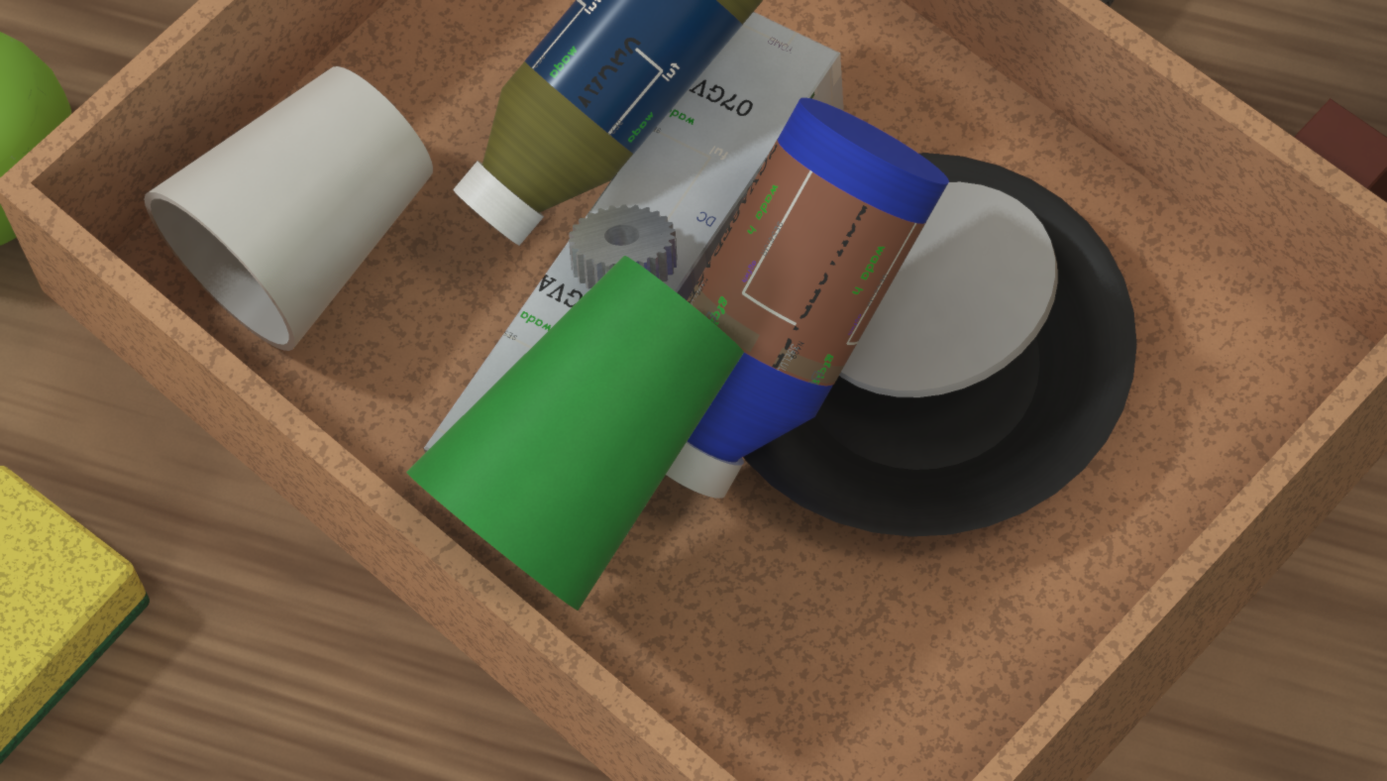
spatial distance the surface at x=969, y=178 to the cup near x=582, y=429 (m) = 0.2
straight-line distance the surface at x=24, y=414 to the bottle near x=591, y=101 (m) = 0.2
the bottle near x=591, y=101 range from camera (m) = 1.2
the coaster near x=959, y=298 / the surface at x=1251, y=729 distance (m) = 0.2
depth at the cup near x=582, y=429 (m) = 1.1
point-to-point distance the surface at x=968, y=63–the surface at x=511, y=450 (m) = 0.3
